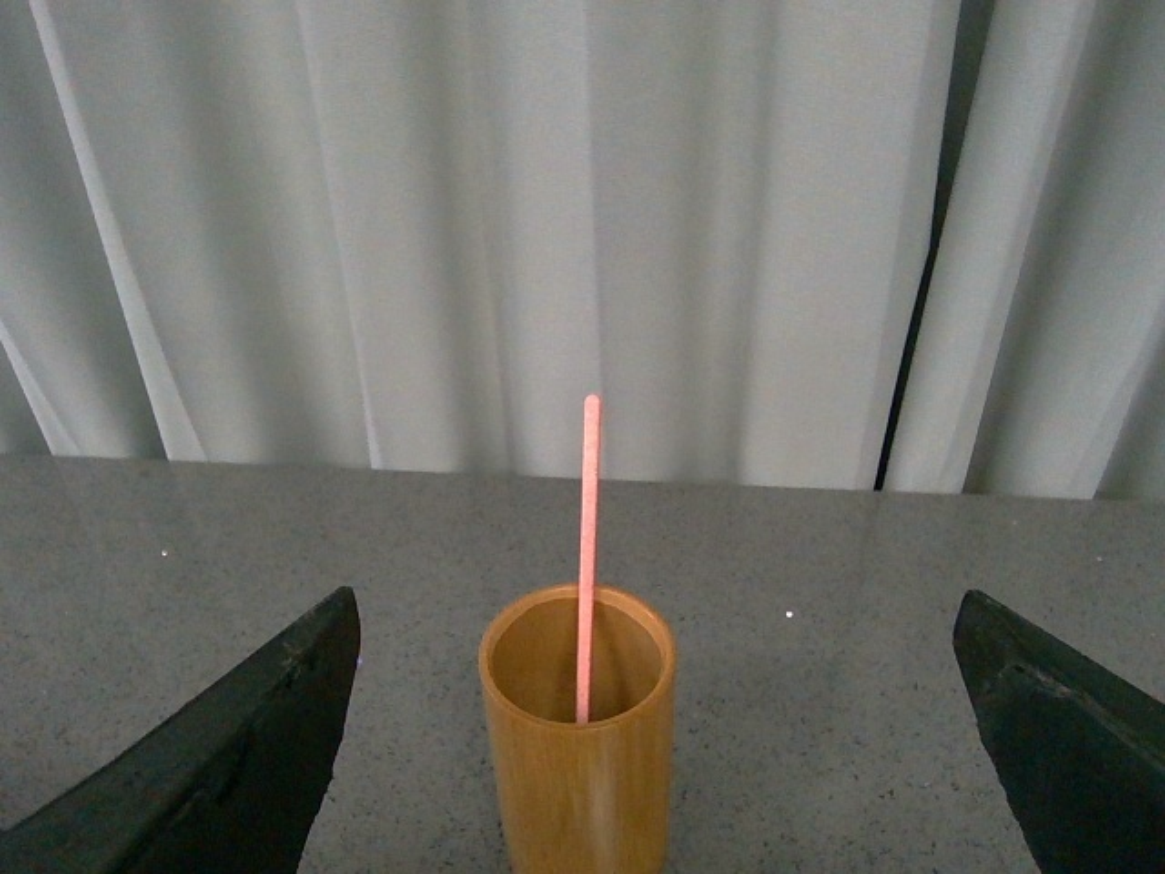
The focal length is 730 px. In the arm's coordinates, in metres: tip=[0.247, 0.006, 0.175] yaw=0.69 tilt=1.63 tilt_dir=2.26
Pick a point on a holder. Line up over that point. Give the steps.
Holder: at (579, 747)
Where the gripper would land: below the picture
Gap right in the picture ≈ -0.013 m
Gap up in the picture ≈ 0.110 m
Picture right, in the arm's axes = (cos(yaw), sin(yaw)) = (cos(0.69), sin(0.69)) = (0.771, 0.637)
Picture up, in the arm's axes = (-sin(yaw), cos(yaw)) = (-0.637, 0.771)
Move = gap right * picture right + gap up * picture up = -0.013 * (0.771, 0.637) + 0.110 * (-0.637, 0.771) = (-0.080, 0.077) m
New position = tip + move = (0.247, 0.006) + (-0.080, 0.077) = (0.167, 0.083) m
Length of the move = sqrt((-0.080)^2 + 0.077^2) = 0.111 m
Already lined up (within 0.02 m)? 0.111 >= 0.02, so no
